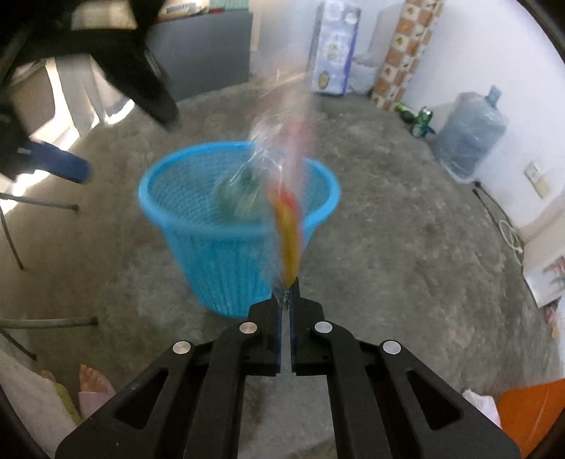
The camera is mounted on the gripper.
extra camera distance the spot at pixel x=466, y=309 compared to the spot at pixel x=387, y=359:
34.9 cm.
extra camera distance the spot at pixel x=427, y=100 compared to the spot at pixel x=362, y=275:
33.3 cm.
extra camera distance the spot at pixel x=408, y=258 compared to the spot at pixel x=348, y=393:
41.4 cm.
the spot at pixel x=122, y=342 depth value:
29.2 cm.
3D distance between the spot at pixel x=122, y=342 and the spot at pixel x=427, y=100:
140.2 cm.
